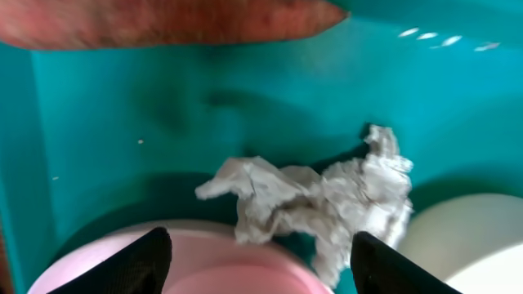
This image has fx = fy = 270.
Say how the jaws should travel, in their own frame, to arrive at the orange carrot @ (164,20).
[A] 3.1 centimetres right, then 7.2 centimetres down, then 2.6 centimetres forward
[B] 3.1 centimetres left, then 7.2 centimetres up, then 2.6 centimetres forward
[C] 3.1 centimetres right, then 7.2 centimetres up, then 2.6 centimetres forward
[D] 3.1 centimetres left, then 7.2 centimetres down, then 2.6 centimetres forward
[B] 3.1 centimetres left, then 7.2 centimetres up, then 2.6 centimetres forward
The gripper must shift which way to line up with the pink plate @ (230,265), left or right?
[A] right
[B] left
[B] left
Must the end effector translate rightward to align with the crumpled white tissue @ (327,196)?
[A] No
[B] Yes
[B] Yes
How far must the jaws travel forward to reach the level of the crumpled white tissue @ (327,196)?
2.1 centimetres
How far ahead of the fingertips, in the direction they point, is the pink plate @ (230,265)?
[A] 1.9 centimetres
[B] 3.4 centimetres
[A] 1.9 centimetres
